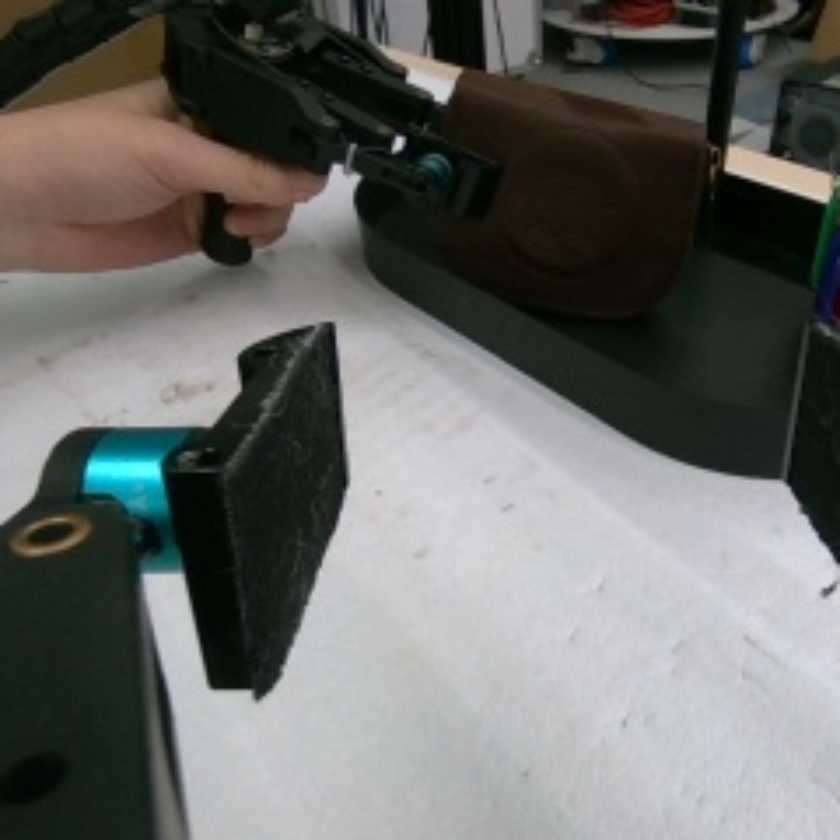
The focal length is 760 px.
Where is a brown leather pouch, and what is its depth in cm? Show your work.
Position in the image: (575, 250)
Endpoints: (540, 305), (588, 100)
Size in the image = √((588 - 540)² + (305 - 100)²) = 211 px
True size ≈ 8.2 cm
Distance from the camera = focal length × true size / size in the image = 760 × 8.2 / 211 = 29.5 cm
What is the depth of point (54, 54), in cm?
32.4
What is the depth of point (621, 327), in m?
0.326
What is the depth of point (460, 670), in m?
0.205
